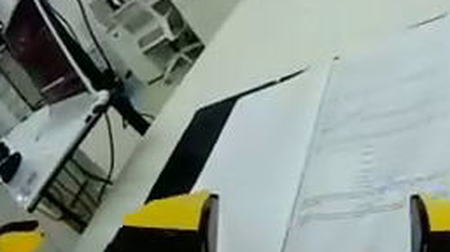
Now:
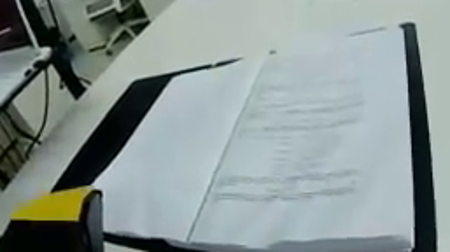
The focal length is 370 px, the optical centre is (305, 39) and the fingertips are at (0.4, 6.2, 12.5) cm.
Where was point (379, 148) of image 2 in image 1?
out of view
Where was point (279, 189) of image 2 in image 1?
[367, 203]
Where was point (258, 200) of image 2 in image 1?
[347, 217]
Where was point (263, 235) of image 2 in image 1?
out of view
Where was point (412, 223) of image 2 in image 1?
out of view
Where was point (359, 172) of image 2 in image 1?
[449, 172]
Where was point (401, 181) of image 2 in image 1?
out of view
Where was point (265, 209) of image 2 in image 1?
[355, 225]
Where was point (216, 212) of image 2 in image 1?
[304, 235]
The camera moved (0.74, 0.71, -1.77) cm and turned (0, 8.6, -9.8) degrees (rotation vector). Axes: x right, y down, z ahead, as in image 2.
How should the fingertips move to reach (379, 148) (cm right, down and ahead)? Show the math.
In image 1: out of view, so can't triangulate
Estimated depth ≈ 29.7 cm
Right of the camera ≈ 6.2 cm
Down from the camera ≈ 9.2 cm
Offset = (right, down, depth) - fingertips = (6.2, 9.2, 29.7) - (0.4, 6.2, 12.5) = (5.8, 3.0, 17.2) cm
Would closing now pinch that exact spot? no
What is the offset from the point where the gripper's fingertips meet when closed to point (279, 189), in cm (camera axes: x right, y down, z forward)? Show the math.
In image 1: (367, 203)
Lens distortion: too large to triangulate
Estimated depth ≈ 29.2 cm
Right of the camera ≈ -2.2 cm
Down from the camera ≈ 12.7 cm
Offset = (right, down, depth) - fingertips = (-2.2, 12.7, 29.2) - (0.4, 6.2, 12.5) = (-2.6, 6.5, 16.7) cm
Would closing now pinch that exact spot? no
